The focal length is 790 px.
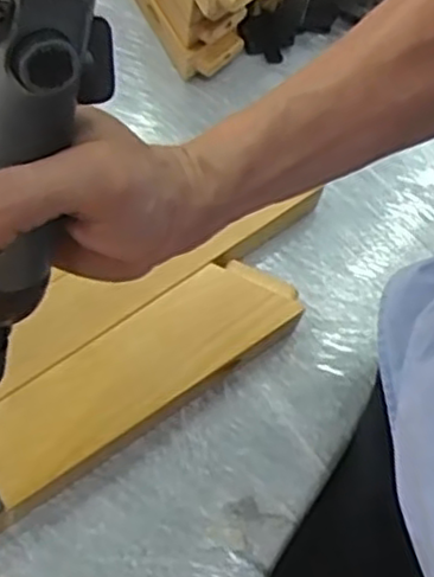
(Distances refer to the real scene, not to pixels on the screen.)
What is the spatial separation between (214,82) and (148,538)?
14.97 inches

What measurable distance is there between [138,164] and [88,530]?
26.1 cm

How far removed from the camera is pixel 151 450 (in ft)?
1.59

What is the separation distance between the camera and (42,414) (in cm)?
45.7

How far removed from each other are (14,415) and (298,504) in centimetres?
17.6

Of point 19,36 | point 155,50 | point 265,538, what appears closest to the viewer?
point 19,36

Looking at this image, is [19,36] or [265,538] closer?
[19,36]

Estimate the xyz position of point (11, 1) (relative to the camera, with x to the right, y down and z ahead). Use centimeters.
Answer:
(-6.1, -8.4, 22.1)

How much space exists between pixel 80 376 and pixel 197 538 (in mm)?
114

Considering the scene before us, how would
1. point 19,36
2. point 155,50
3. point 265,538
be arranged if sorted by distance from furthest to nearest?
point 155,50
point 265,538
point 19,36

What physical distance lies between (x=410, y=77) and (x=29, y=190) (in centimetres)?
17.7

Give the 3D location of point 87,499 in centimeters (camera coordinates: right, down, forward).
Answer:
(-7.5, 12.0, 46.5)

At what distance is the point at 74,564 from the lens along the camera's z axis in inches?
17.68

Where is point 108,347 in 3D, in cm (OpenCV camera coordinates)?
(-6.7, 3.5, 48.7)

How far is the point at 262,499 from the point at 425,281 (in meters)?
0.16

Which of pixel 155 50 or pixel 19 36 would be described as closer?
pixel 19 36

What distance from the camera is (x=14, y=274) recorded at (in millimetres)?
286

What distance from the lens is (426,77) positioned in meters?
0.34

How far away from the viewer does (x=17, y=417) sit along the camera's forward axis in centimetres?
45.2

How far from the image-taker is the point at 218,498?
0.48m

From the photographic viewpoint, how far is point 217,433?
49.5 cm

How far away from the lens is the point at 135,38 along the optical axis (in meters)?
0.68
